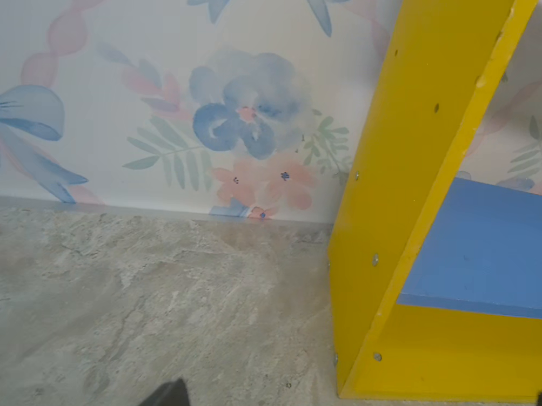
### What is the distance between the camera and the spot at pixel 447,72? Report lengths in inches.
roughly 8.4 in

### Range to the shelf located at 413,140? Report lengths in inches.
roughly 10.0 in

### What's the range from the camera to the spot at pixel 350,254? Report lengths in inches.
roughly 15.2 in

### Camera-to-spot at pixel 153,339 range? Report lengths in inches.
roughly 15.1 in

